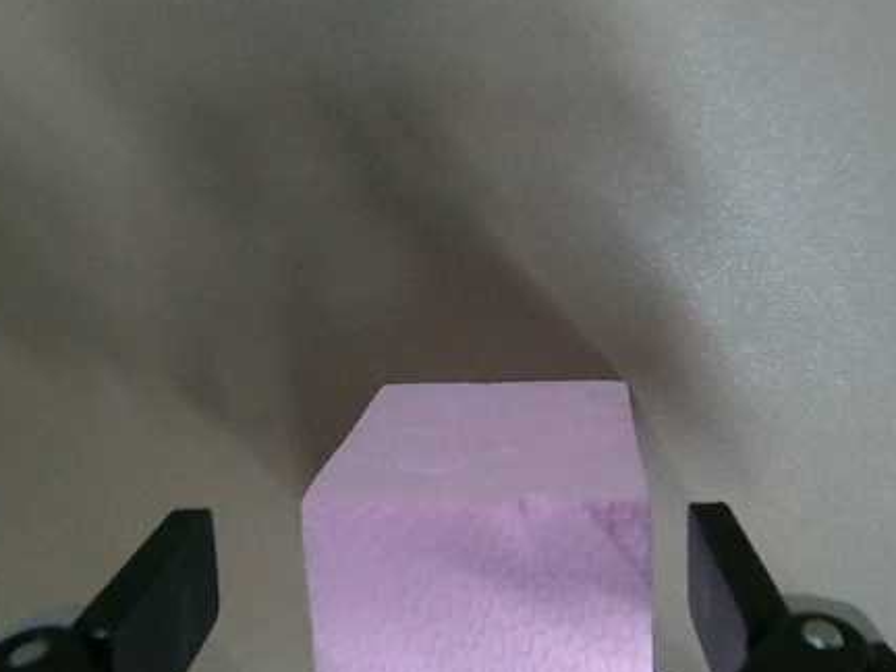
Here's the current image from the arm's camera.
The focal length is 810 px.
Fingertips: closer than 1.4 cm to the pink block @ [484, 563]? (Y/N)

N

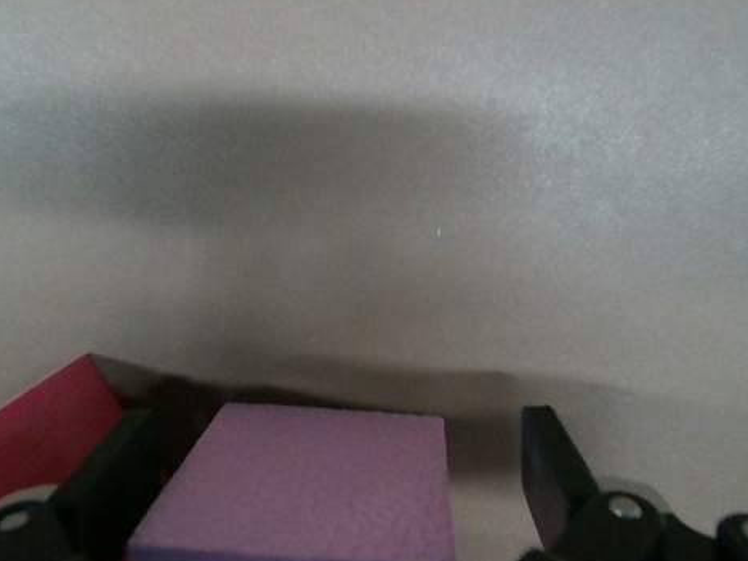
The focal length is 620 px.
Fingertips: closer than 2 cm to the purple cube @ [300, 500]? (Y/N)

N

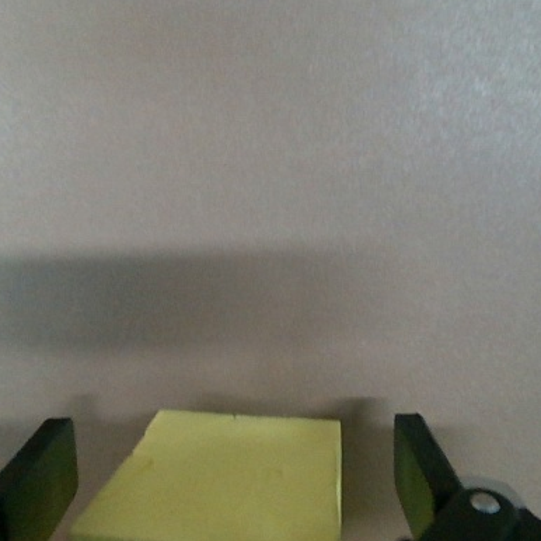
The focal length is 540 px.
Fingertips: closer than 2 cm to the yellow block @ [220, 482]? (Y/N)

N

